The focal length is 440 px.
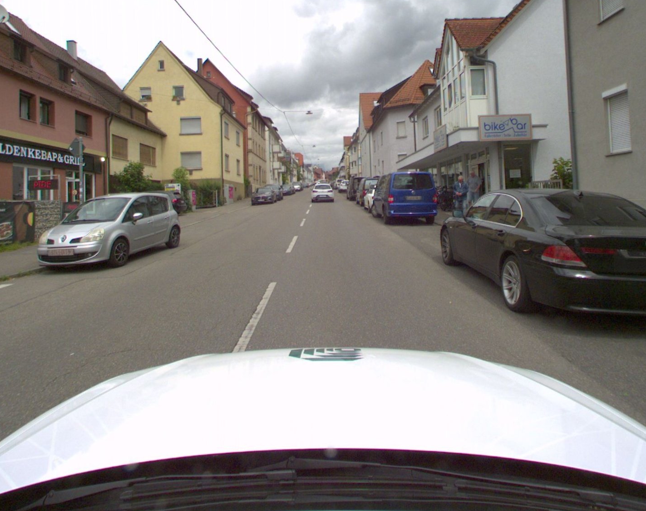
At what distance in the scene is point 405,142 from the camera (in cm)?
3890

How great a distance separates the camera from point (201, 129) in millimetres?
35456

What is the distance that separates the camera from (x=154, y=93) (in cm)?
3510

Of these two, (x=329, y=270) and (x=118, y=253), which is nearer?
(x=329, y=270)

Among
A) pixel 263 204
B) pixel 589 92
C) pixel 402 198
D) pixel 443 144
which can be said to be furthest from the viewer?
pixel 263 204

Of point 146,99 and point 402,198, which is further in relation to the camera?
point 146,99

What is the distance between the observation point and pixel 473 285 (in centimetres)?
655

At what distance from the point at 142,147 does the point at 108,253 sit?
1017 inches

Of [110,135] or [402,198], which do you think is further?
[110,135]

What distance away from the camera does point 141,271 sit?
8.71 meters

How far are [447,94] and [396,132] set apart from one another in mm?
20683

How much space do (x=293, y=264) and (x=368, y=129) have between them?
52678 millimetres

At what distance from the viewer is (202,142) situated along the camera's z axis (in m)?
35.5

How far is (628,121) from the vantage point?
9009mm

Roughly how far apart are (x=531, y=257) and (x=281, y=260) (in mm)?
5074

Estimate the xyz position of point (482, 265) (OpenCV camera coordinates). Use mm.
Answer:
(2423, 123, 6857)

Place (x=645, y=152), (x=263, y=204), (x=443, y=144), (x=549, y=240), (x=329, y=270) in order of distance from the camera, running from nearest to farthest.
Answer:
(x=549, y=240), (x=329, y=270), (x=645, y=152), (x=443, y=144), (x=263, y=204)

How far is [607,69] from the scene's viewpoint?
9.28 m

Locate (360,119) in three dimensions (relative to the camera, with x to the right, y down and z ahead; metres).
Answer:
(5.71, -20.56, 65.16)

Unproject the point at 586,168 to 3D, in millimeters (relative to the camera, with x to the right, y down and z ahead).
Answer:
(6392, -2076, 10551)

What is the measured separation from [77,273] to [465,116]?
47.6ft

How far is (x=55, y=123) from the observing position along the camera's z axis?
68.9ft

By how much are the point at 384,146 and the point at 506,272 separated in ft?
130
